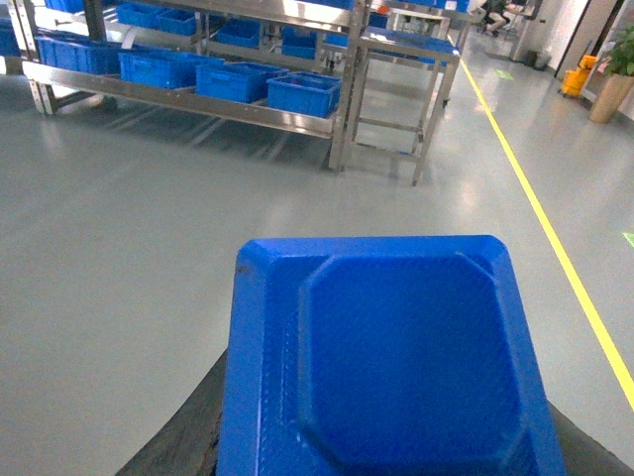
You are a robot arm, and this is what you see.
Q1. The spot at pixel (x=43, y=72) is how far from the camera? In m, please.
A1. 2.317 m.

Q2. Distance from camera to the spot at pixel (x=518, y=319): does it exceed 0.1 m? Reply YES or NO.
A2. NO.

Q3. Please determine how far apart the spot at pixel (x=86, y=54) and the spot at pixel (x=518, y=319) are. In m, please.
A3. 2.782 m.

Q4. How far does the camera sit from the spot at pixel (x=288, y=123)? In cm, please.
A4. 224.1 cm.

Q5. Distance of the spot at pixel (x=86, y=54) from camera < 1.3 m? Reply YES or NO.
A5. NO.

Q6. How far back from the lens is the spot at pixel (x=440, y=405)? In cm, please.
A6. 6.2 cm.

